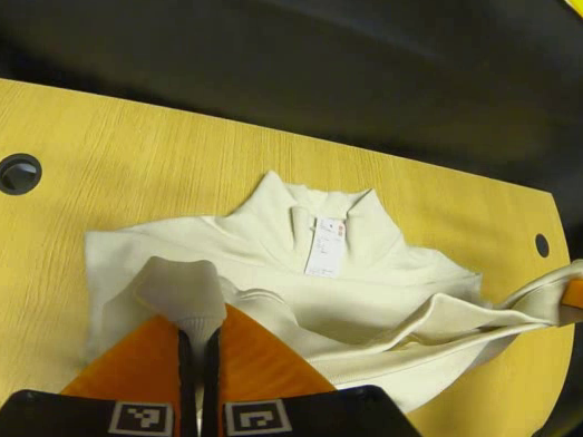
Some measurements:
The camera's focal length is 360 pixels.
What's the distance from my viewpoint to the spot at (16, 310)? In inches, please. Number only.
9.0
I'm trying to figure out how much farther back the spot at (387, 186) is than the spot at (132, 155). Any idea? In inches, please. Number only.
4.3
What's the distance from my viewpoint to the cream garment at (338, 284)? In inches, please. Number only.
13.6
